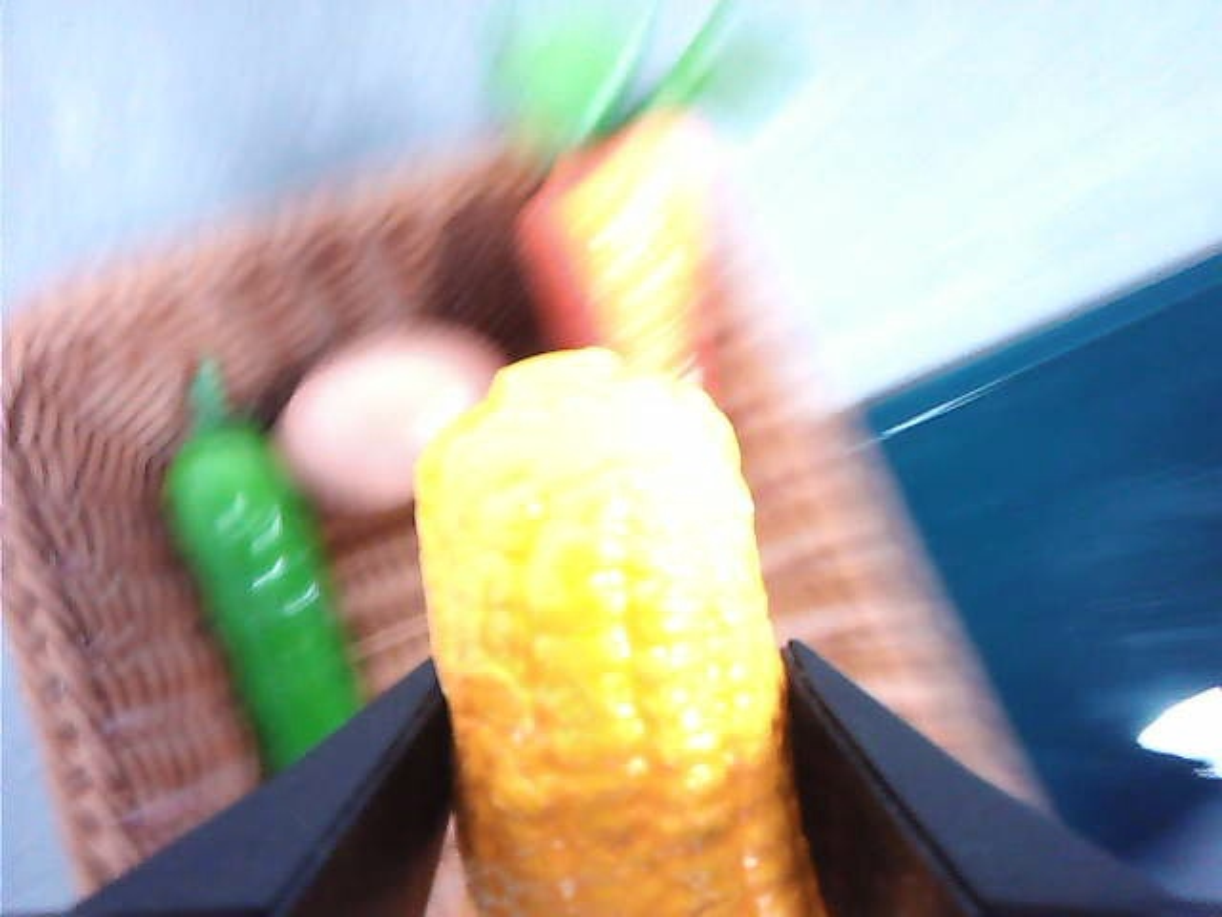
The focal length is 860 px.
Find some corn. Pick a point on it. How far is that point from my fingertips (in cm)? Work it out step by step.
Where the fingertips would meet: pixel (632, 668), depth: about 12.3 cm
Corn: pixel (602, 631), depth: about 9.1 cm
Forward = object depth - fingertip depth = 9.1 - 12.3 = -3.2 cm
Right of the fingertips: about -0.3 cm
Down from the fingertips: about -1.1 cm
Straight-line distance = sqrt(forward^2 + right^2 + down^2) = sqrt((-3.2)^2 + (-0.3)^2 + (-1.1)^2) = 3.4 cm
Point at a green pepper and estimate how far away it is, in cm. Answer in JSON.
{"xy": [258, 574], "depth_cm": 21.9}
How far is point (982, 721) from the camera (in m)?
0.264
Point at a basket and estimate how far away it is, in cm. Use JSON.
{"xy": [117, 574], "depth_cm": 21.3}
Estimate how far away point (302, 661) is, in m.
0.220
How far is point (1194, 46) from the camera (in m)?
0.338
